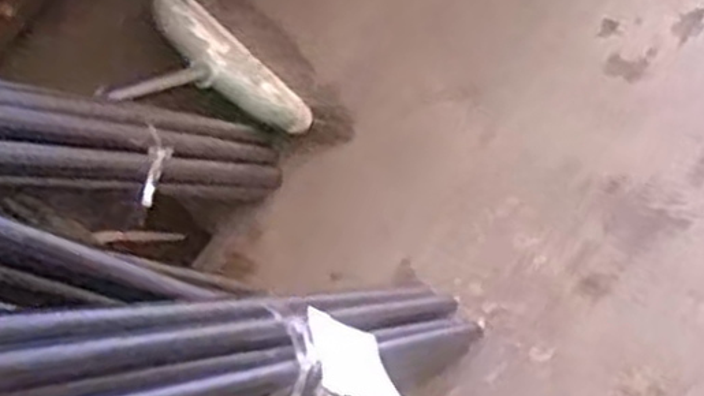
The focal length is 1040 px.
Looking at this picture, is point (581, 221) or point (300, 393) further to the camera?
point (581, 221)

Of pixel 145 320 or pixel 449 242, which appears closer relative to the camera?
pixel 145 320

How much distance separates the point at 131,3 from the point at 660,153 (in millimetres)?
715

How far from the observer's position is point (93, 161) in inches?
32.78

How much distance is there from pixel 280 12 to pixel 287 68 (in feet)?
0.30

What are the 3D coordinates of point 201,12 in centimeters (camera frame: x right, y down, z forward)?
(-18.9, -23.2, 130.0)

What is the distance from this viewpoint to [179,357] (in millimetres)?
759

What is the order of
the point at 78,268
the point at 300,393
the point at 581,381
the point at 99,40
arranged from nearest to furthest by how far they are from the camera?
1. the point at 78,268
2. the point at 300,393
3. the point at 581,381
4. the point at 99,40

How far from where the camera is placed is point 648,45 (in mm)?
1374

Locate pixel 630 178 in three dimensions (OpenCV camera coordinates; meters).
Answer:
(0.352, -0.025, 1.331)

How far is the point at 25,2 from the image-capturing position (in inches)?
50.88

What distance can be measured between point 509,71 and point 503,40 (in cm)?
4.2

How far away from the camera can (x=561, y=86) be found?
1352mm

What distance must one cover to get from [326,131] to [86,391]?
68.6 centimetres

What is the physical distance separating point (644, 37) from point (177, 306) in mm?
839

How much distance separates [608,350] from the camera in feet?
4.14

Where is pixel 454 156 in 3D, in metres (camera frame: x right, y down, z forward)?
(0.128, -0.052, 1.317)

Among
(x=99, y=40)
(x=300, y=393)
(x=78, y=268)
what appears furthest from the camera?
(x=99, y=40)

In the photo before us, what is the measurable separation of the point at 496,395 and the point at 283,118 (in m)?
0.42

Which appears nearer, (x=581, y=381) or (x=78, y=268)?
(x=78, y=268)

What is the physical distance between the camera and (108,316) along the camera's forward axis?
27.74 inches

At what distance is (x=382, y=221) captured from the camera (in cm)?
129.9

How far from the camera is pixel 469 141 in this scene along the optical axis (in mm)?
1323
